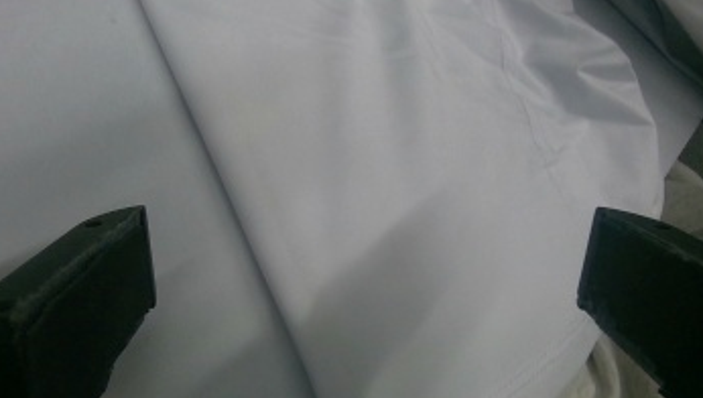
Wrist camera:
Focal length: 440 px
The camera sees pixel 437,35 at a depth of 0.18 m.
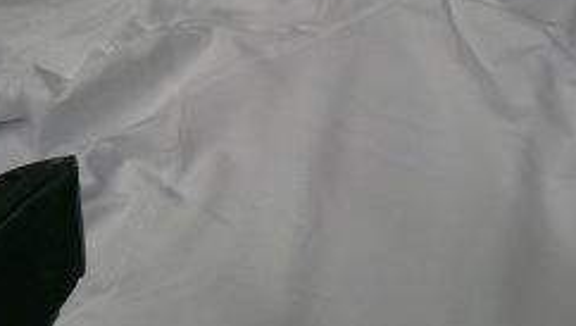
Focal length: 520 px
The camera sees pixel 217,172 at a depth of 0.20 m.
